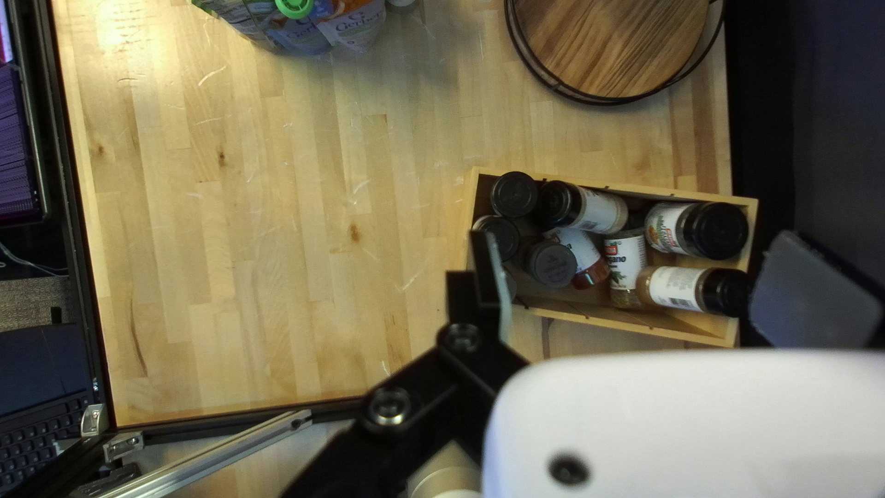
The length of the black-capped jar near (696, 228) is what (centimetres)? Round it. approx. 10 centimeters
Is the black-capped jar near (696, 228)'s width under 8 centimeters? yes
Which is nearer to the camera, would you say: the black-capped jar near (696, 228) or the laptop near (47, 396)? the black-capped jar
